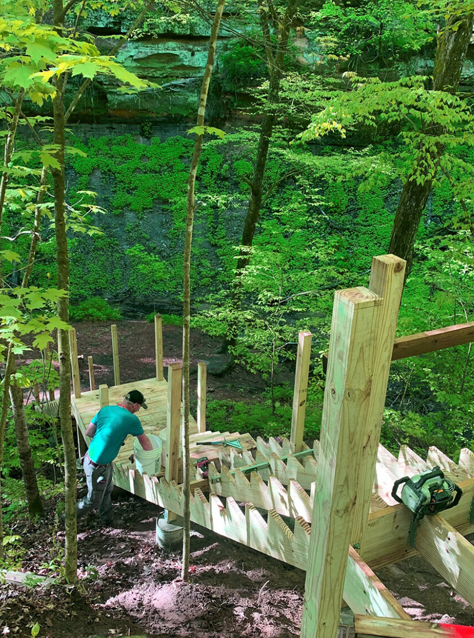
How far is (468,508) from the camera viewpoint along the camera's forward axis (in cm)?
275

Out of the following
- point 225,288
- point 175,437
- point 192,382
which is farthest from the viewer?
point 225,288

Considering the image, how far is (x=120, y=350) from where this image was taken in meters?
13.1

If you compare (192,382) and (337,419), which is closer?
(337,419)

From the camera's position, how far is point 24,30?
228 centimetres

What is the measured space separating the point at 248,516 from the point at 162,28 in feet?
50.7

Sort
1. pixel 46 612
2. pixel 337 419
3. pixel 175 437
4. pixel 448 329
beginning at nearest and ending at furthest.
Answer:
pixel 337 419 → pixel 448 329 → pixel 46 612 → pixel 175 437

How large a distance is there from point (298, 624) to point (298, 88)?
8.42 metres

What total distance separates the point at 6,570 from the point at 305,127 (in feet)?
46.8

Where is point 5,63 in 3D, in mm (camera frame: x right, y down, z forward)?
(-1382, -1526, 3071)

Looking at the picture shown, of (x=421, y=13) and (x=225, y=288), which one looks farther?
(x=225, y=288)

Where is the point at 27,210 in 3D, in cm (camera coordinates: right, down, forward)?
(-172, -89, 417)

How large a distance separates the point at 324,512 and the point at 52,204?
125 inches

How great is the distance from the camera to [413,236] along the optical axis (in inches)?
294

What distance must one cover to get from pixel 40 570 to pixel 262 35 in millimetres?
11853

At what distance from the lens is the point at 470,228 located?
631 cm

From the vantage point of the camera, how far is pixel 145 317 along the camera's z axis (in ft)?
50.5

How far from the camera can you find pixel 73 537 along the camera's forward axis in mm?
3846

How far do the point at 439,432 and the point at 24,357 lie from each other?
9.22m

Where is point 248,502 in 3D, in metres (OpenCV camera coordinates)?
(0.11, 1.66, 4.53)

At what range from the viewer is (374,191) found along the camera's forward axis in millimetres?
16659

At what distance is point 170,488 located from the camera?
4.91 meters

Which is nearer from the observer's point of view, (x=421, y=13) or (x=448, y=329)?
(x=448, y=329)
